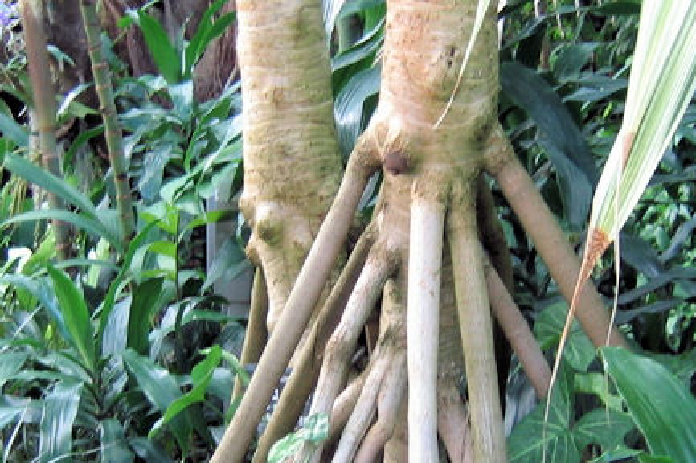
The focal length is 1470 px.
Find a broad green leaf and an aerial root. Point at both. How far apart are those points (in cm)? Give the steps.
Broad green leaf: pixel (555, 137), depth ≈ 312.9 cm
Aerial root: pixel (302, 372), depth ≈ 288.6 cm
Difference in the image plane ≈ 71.3 cm
Depth difference = 312.9 − 288.6 = 24.3 cm
Straight-line distance = √(difference in the image plane² + depth difference²) = √(71.3² + 24.3²) = 75.3 cm
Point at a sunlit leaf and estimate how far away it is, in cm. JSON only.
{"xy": [671, 420], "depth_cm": 251.3}
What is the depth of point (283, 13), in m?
3.051
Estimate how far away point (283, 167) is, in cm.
310.4
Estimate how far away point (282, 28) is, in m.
3.059
